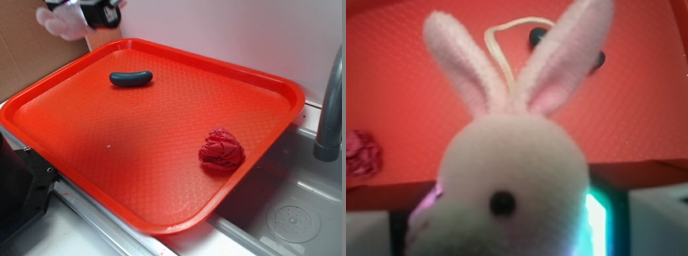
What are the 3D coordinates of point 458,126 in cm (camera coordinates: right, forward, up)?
(-6.0, 21.9, 0.2)

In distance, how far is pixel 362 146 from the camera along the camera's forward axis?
19.4cm

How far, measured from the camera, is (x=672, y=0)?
217 millimetres

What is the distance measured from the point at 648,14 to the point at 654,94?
0.285 feet

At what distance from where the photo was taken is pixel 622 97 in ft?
0.724

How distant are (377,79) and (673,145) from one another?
0.319m

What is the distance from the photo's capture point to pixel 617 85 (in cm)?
22.1

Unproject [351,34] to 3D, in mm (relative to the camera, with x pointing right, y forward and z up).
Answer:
(-186, 219, 105)

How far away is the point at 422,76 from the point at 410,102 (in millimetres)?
29

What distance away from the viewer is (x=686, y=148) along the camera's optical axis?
222 mm

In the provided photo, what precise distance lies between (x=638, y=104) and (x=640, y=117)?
14 mm

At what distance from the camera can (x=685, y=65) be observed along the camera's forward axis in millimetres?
221

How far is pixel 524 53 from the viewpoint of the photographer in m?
0.219

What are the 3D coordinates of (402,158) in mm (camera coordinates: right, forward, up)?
(-119, 219, -31)

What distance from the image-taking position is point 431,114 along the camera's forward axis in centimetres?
21.9

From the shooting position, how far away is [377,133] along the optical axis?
0.718 feet

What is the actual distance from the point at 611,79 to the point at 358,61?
27.2 centimetres

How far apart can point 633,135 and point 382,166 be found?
0.263 metres
